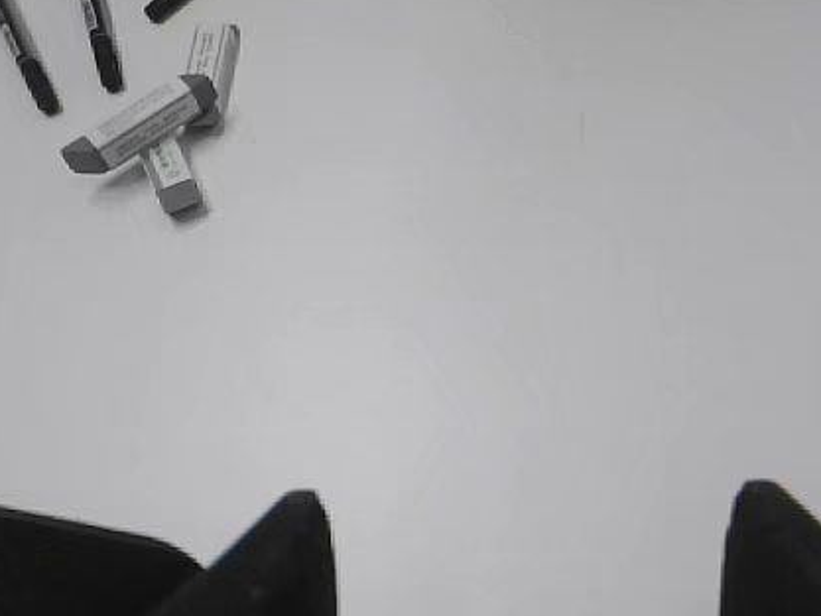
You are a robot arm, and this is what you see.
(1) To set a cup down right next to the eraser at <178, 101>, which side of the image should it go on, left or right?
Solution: Left.
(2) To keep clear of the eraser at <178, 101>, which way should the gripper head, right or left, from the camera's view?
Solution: Right.
